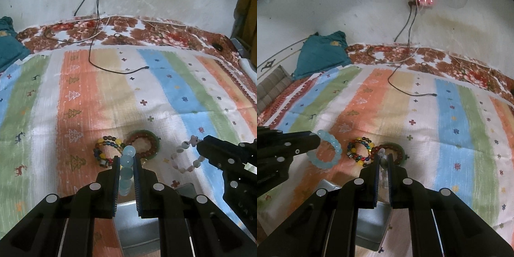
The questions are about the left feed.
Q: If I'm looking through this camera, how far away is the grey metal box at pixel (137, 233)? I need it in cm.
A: 20.3 cm
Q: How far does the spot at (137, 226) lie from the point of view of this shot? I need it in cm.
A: 21.1 cm
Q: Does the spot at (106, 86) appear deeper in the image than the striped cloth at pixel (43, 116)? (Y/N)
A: Y
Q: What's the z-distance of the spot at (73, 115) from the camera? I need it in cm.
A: 32.6 cm
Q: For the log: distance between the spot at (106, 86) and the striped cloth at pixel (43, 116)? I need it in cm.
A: 19.8 cm
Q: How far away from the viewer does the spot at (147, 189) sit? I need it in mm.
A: 78 mm
